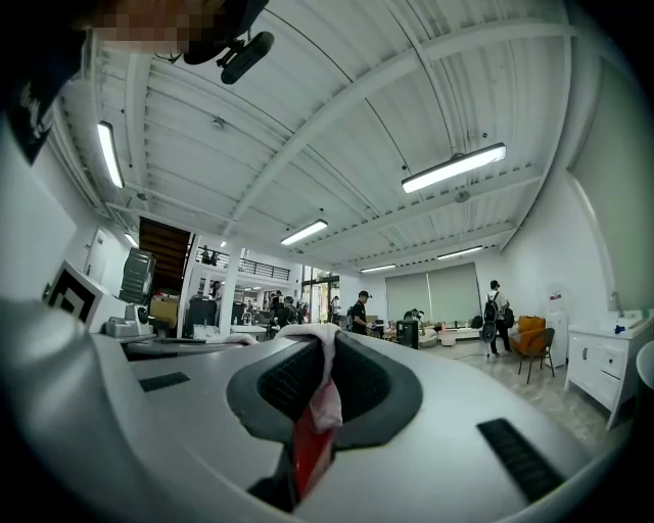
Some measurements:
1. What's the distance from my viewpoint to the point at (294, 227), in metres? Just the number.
3.22
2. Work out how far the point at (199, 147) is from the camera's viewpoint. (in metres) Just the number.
1.30
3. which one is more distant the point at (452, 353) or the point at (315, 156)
point at (452, 353)
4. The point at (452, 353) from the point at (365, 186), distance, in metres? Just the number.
4.34
